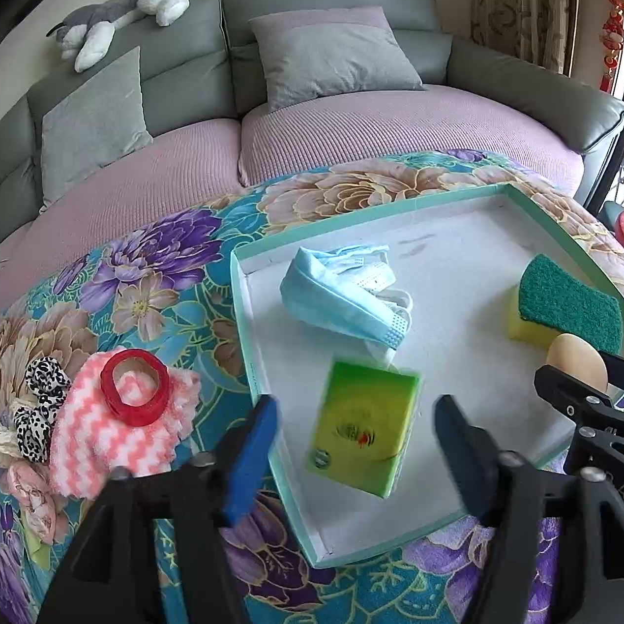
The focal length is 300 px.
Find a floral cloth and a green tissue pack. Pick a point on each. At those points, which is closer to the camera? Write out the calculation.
Floral cloth: at (154, 289), depth ≈ 25.1 cm
Green tissue pack: at (361, 434), depth ≈ 11.5 cm
Depths: 11.5 < 25.1
Closer to the camera: green tissue pack
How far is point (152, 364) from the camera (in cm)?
18.3
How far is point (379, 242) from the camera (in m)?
0.263
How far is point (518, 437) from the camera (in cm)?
16.5
